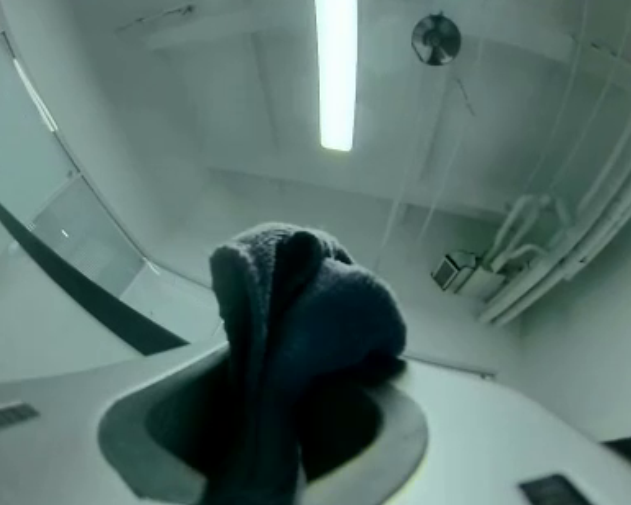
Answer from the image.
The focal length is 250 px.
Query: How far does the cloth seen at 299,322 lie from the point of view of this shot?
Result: approximately 8 cm
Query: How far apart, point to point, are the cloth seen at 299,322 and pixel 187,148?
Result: approximately 310 cm
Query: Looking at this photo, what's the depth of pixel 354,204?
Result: approximately 270 cm
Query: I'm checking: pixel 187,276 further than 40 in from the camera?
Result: yep
